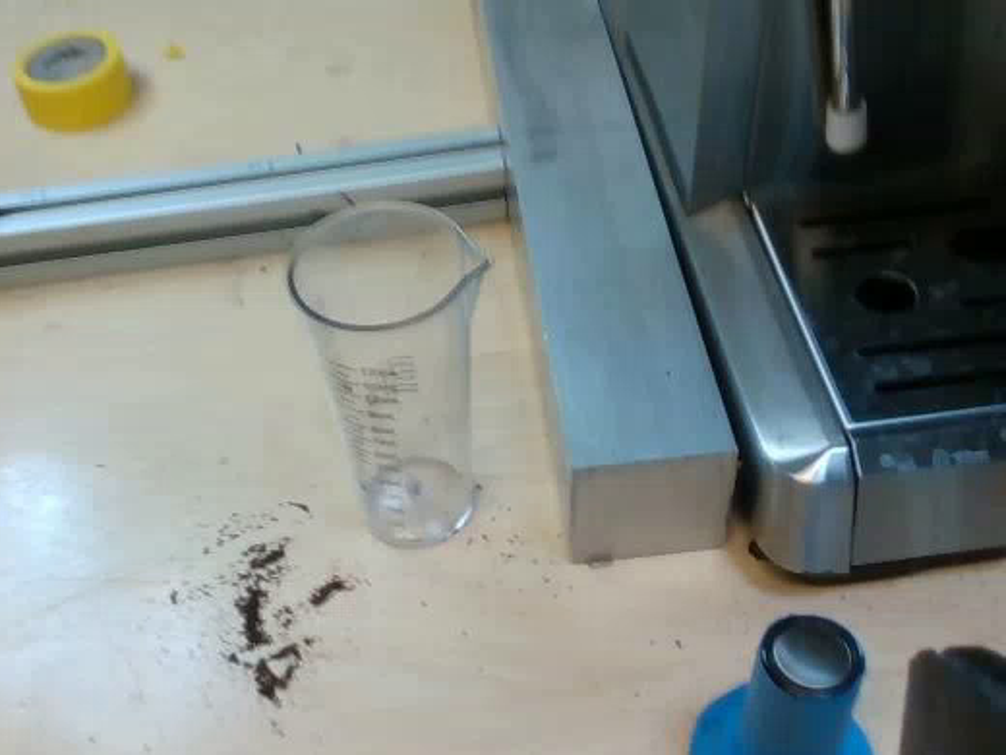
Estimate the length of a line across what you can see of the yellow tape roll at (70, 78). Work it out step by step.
Actual size ≈ 5.4 cm
Edge pixels: (22, 98), (125, 64)
Size in pixels = √((125 - 22)² + (98 - 64)²) = 108 px
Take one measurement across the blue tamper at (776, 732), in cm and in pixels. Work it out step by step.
Actual size ≈ 4.6 cm
Edge pixels: (693, 732), (861, 732)
Size in pixels = 861 - 693 = 168 px
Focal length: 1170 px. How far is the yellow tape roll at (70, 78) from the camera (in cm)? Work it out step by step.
Depth = focal length · actual size / size in pixels = 1170 · 5.4 / 108 = 58.5 cm
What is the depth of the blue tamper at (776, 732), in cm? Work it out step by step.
Depth = focal length · actual size / size in pixels = 1170 · 4.6 / 168 = 32.0 cm
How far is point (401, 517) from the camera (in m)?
0.397
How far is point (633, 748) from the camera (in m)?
0.353
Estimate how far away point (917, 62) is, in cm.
38.3
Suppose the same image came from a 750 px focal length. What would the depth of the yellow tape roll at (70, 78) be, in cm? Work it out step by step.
Depth = focal length · actual size / size in pixels = 750 · 5.4 / 108 = 37.5 cm
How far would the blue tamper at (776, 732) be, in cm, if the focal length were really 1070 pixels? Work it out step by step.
Depth = focal length · actual size / size in pixels = 1070 · 4.6 / 168 = 29.3 cm
